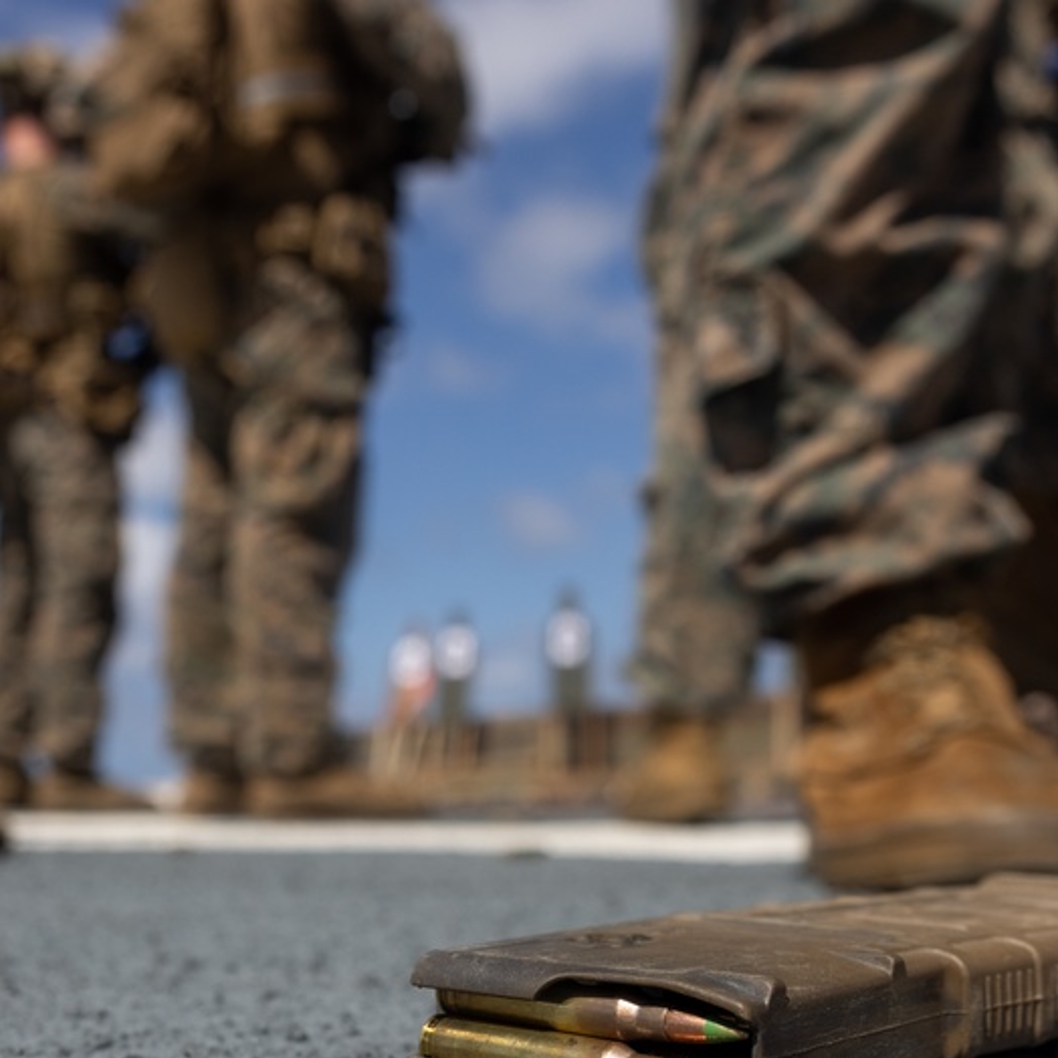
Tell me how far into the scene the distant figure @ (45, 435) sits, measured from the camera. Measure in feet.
roughly 14.3 feet

